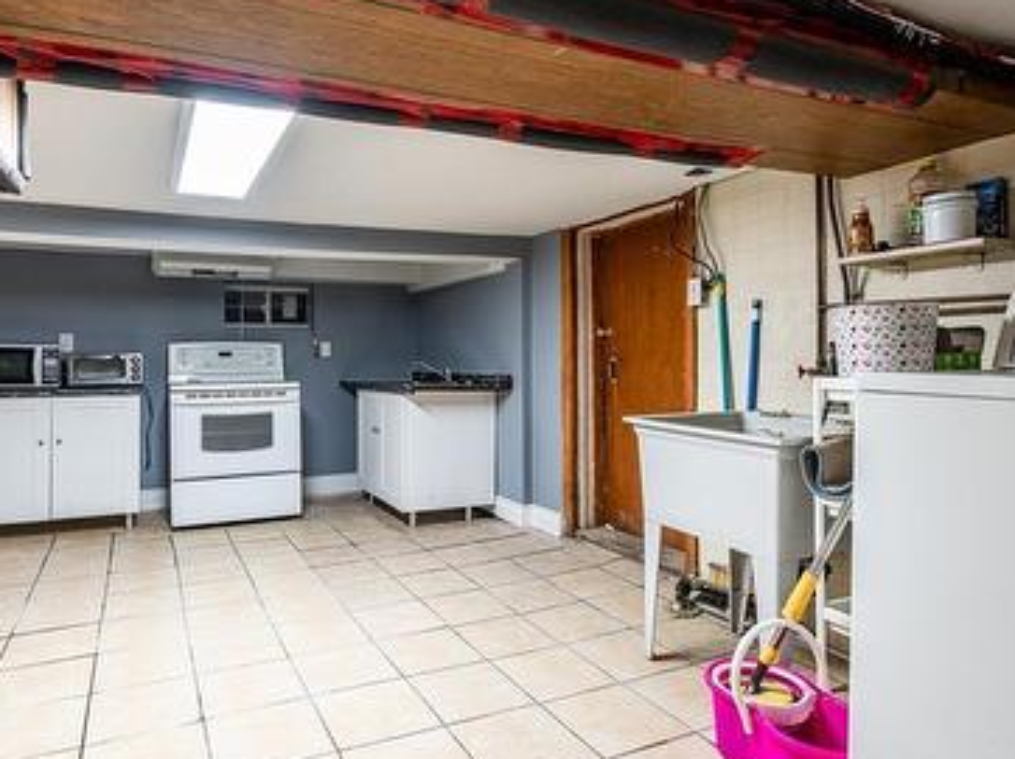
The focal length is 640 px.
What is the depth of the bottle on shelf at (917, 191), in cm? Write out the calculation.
Endpoints: (940, 163), (907, 239)
True span: about 28.6 cm
Span in the image = sqrt((940 - 907)^2 + (239 - 163)^2) = 83 px
Distance = focal length * true span / span in the image = 640 * 28.6 / 83 = 220.5 cm
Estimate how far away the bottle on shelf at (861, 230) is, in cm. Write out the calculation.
Endpoints: (861, 200), (861, 254)
True span: about 19.5 cm
Span in the image = 254 - 200 = 54 px
Distance = focal length * true span / span in the image = 640 * 19.5 / 54 = 231.1 cm
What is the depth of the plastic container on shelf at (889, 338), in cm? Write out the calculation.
Endpoints: (829, 340), (937, 333)
True span: about 31.2 cm
Span in the image = sqrt((937 - 829)^2 + (340 - 333)^2) = 108 px
Distance = focal length * true span / span in the image = 640 * 31.2 / 108 = 184.9 cm
